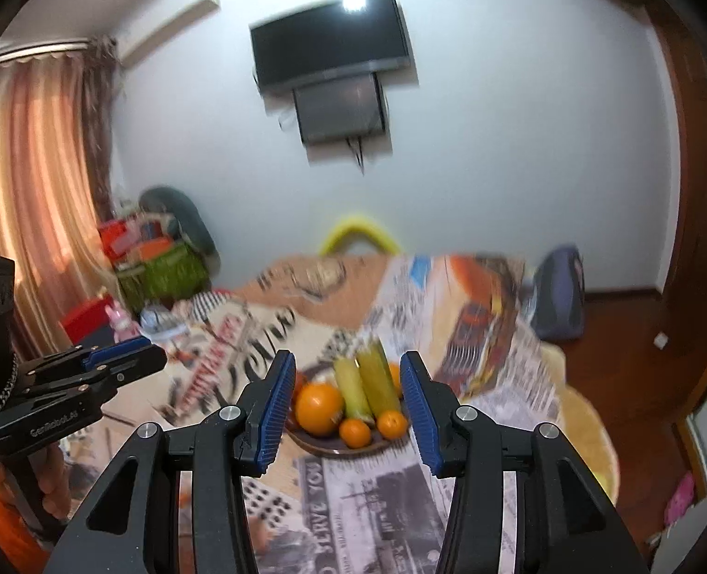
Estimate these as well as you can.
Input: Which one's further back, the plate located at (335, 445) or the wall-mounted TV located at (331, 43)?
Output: wall-mounted TV
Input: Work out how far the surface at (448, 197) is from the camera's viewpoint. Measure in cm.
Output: 126.7
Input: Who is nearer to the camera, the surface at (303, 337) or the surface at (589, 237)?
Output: surface at (303, 337)
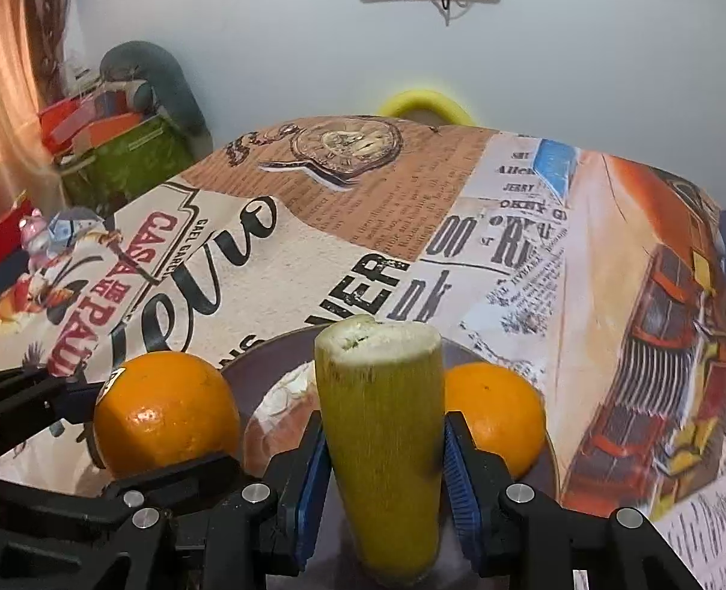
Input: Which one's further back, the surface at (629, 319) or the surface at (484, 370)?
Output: surface at (629, 319)
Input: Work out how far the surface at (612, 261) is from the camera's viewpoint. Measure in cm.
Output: 24.2
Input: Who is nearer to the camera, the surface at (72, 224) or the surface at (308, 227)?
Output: surface at (308, 227)
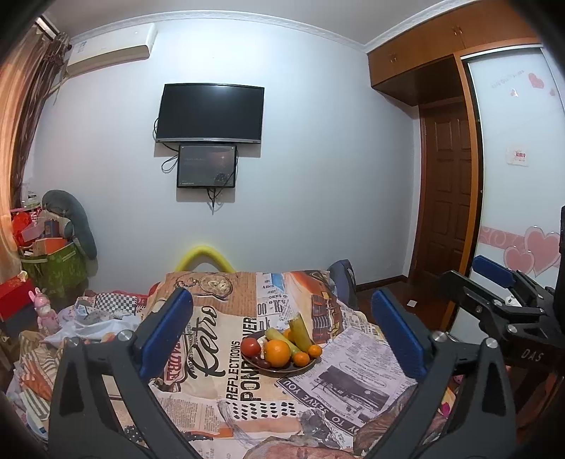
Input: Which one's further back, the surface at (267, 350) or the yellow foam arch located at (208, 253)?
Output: yellow foam arch located at (208, 253)
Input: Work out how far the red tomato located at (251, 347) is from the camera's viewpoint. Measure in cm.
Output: 43.6
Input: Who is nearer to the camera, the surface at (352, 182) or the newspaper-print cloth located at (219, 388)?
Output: newspaper-print cloth located at (219, 388)
